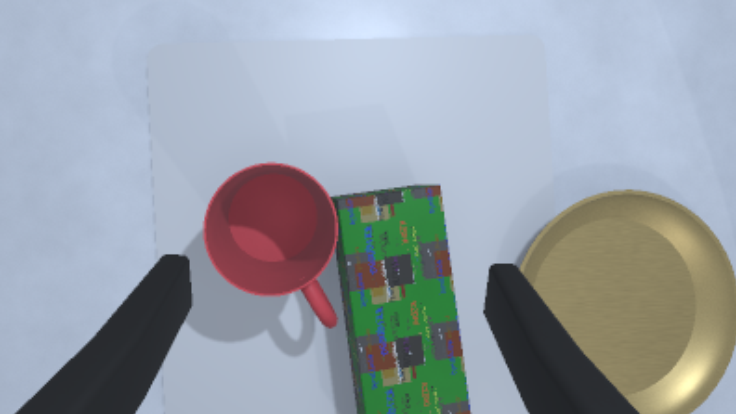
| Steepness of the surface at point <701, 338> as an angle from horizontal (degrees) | 29 |
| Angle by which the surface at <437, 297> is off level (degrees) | 0 |
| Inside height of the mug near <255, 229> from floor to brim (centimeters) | 10 |
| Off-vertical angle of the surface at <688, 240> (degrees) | 57 |
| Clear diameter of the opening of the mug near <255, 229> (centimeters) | 7 |
